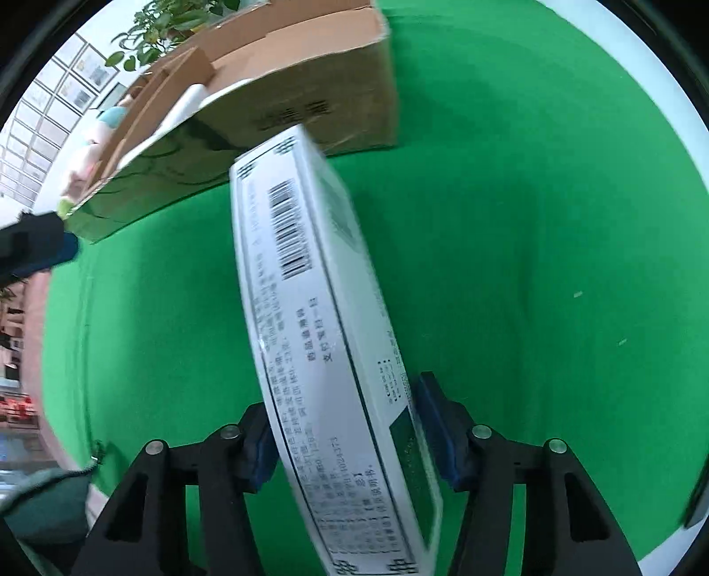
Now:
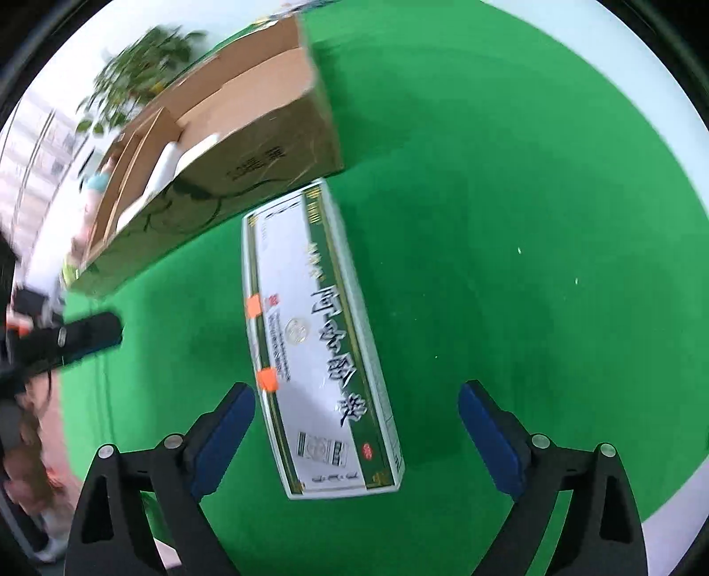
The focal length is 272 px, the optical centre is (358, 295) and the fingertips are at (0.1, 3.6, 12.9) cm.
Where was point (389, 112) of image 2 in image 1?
[464, 101]
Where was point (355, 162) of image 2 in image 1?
[412, 141]
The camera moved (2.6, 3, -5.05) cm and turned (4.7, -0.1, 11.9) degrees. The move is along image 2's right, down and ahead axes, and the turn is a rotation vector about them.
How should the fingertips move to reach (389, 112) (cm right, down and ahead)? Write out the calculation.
In image 1: (464, 101)
Lens distortion: too large to triangulate
Depth ≈ 24.7 cm
Right of the camera ≈ 3.4 cm
Down from the camera ≈ -20.0 cm
Offset = (right, down, depth) - fingertips = (3.4, -20.0, 24.7) - (0.1, 3.6, 12.9) = (3.3, -23.6, 11.8) cm
Between the fingers? no
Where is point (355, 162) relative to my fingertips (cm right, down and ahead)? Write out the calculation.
In image 1: (412, 141)
Lens distortion: too large to triangulate
Depth ≈ 23.8 cm
Right of the camera ≈ -0.3 cm
Down from the camera ≈ -12.7 cm
Offset = (right, down, depth) - fingertips = (-0.3, -12.7, 23.8) - (0.1, 3.6, 12.9) = (-0.4, -16.3, 10.9) cm
Between the fingers? no
